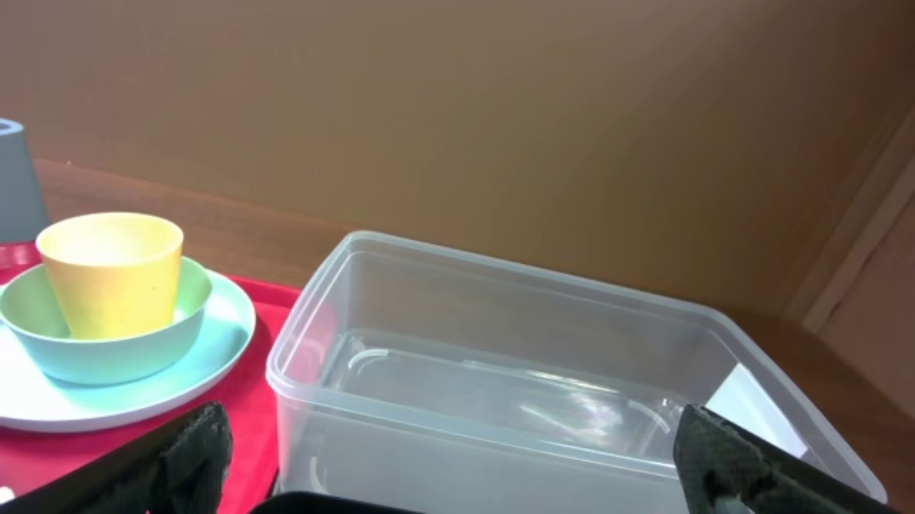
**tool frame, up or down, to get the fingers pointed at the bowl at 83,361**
Down.

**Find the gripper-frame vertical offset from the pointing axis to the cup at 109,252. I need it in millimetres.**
Down 53 mm.

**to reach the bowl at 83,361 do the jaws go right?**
No.

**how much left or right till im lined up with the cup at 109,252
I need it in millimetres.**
Left 229 mm.

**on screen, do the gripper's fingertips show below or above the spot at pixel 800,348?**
Below.

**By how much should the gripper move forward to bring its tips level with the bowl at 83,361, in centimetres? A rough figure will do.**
About 15 cm.

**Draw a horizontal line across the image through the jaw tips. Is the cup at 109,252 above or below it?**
Above.

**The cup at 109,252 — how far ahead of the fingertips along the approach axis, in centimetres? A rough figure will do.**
About 20 cm.

